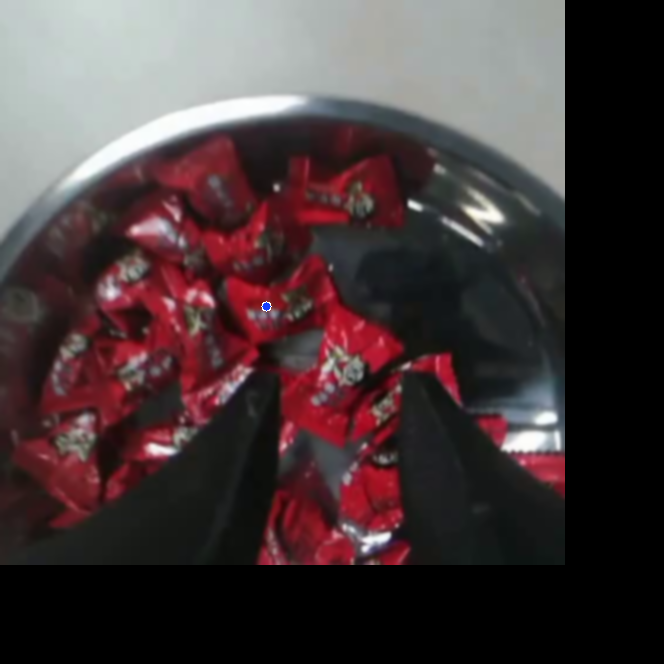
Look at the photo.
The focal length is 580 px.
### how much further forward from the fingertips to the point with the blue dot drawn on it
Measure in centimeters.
About 7.7cm.

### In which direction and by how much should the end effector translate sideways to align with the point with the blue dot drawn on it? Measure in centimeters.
Left 2.5cm.

